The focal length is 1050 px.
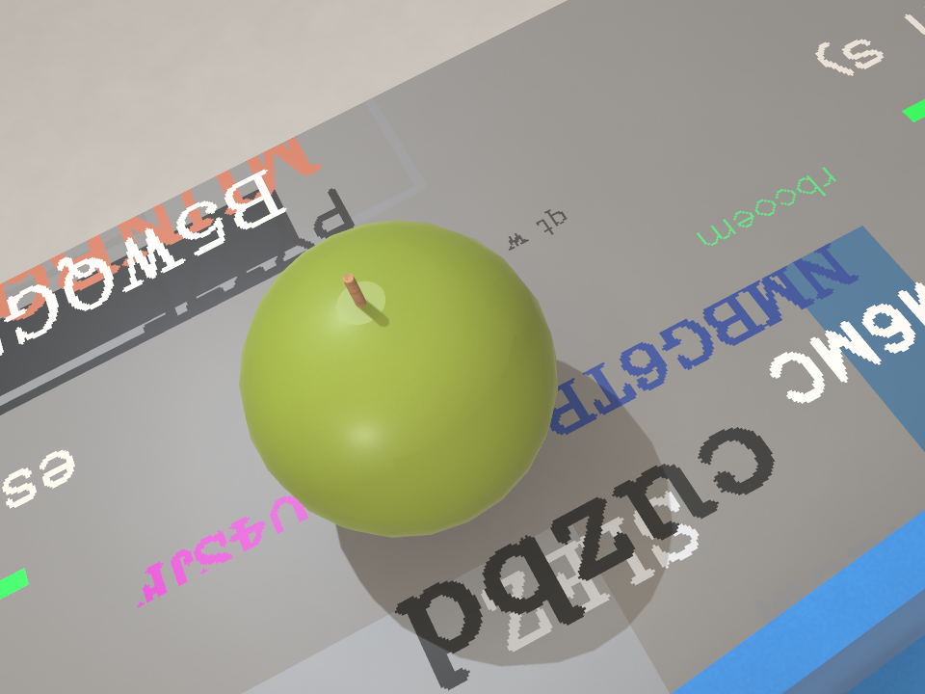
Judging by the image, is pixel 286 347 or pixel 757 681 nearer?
pixel 757 681

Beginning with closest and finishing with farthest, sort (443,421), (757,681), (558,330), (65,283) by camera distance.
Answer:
(757,681)
(443,421)
(558,330)
(65,283)

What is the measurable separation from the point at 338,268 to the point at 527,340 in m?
0.047

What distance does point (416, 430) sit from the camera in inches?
9.02

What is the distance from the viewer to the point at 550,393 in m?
0.253

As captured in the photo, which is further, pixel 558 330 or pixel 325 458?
pixel 558 330

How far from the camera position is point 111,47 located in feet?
5.125

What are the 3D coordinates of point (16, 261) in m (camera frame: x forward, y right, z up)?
(1.388, -0.589, 0.113)

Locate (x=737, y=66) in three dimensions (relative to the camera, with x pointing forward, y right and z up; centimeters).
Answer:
(34.2, 9.0, 9.1)

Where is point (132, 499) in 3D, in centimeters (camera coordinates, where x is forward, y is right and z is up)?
(30.6, -9.6, -4.5)

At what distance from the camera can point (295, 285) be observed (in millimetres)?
246

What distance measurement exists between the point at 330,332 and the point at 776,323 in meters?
0.132

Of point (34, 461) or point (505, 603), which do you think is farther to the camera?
point (34, 461)

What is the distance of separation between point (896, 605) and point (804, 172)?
0.170 metres

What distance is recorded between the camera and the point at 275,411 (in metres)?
0.239

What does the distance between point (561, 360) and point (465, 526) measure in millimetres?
56

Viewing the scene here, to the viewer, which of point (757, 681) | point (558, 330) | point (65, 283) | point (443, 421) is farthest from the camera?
point (65, 283)

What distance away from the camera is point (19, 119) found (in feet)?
4.998

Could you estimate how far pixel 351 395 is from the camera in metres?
0.229

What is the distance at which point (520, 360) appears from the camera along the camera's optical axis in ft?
0.789

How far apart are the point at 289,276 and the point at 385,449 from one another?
5.1 cm

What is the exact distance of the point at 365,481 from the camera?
0.234 metres
